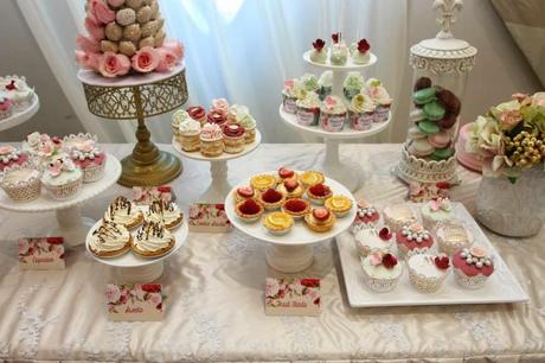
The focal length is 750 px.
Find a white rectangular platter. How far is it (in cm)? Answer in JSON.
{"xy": [446, 293], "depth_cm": 127.6}
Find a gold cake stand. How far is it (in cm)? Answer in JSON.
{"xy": [139, 108], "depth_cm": 157.5}
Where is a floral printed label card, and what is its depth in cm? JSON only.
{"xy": [134, 301], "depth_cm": 125.2}
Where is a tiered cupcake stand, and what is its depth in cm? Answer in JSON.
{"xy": [334, 139], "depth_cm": 159.0}
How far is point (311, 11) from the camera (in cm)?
185.5
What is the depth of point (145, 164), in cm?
165.5
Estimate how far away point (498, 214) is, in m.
1.425
